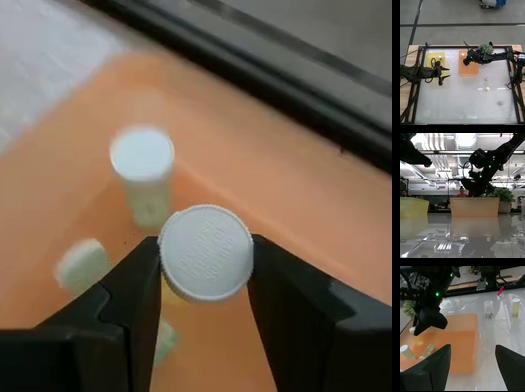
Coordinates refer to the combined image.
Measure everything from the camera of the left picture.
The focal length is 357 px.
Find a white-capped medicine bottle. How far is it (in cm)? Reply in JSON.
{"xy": [205, 253], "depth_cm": 10.3}
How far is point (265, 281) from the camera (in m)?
0.088
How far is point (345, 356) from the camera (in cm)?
5.6
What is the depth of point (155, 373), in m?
0.165
